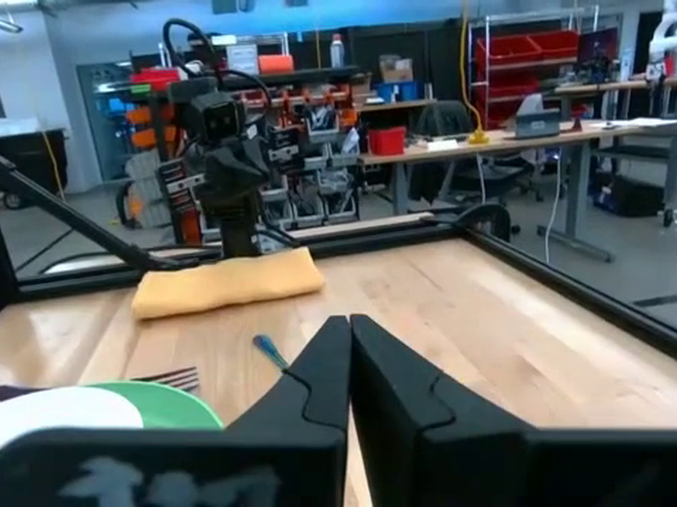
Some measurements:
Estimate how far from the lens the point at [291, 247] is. 71.7 centimeters, roughly.
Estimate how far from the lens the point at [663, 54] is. 307.3 centimeters, roughly.
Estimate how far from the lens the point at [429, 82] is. 437.4 centimeters, roughly.
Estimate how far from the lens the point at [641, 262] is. 277.4 centimeters, roughly.
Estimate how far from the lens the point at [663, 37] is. 306.4 centimeters, roughly.
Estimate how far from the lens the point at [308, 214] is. 236.2 centimeters, roughly.
